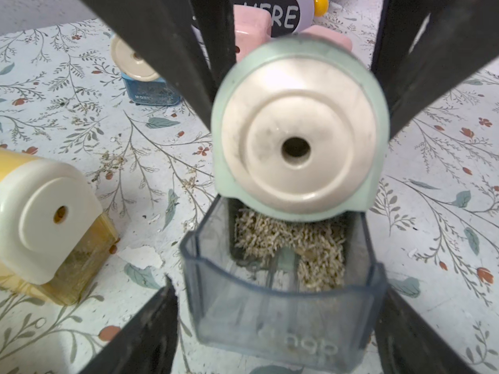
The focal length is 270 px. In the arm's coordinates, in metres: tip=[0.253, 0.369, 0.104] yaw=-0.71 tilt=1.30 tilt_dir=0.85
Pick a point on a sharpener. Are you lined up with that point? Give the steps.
Sharpener: pixel (296, 132)
Going straight down, the gripper lands at: (269, 365)
Error right in the picture ≈ 0.002 m
Error up in the picture ≈ 0.023 m
Picture right, in the arm's axes = (cos(yaw), sin(yaw)) = (cos(-0.71), sin(-0.71)) = (0.758, -0.652)
Picture up, in the arm's axes = (-sin(yaw), cos(yaw)) = (0.652, 0.758)
Move = error right × picture right + error up × picture up = 0.002 × (0.758, -0.652) + 0.023 × (0.652, 0.758) = (0.017, 0.016) m
Goal = tip + move = (0.253, 0.369) + (0.017, 0.016) = (0.270, 0.385) m
Distance to move = √(0.017² + 0.016²) = 0.023 m
Lined up (within 0.02 m)? 0.023 ≥ 0.02, so no
